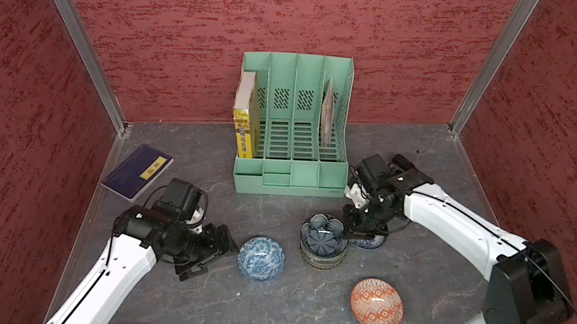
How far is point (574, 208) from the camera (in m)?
0.792
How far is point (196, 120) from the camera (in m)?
1.256
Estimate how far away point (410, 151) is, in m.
1.160
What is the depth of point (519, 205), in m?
0.967
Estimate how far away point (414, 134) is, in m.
1.216
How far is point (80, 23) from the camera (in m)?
0.965
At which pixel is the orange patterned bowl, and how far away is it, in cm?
(375, 303), 84.1 cm
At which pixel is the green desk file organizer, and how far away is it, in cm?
(304, 100), 118.2 cm
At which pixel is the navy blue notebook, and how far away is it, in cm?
(134, 173), 109.2 cm
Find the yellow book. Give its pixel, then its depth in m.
(246, 105), 0.906 m
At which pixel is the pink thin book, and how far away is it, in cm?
(327, 104), 102.8 cm
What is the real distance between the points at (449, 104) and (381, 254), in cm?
60.9
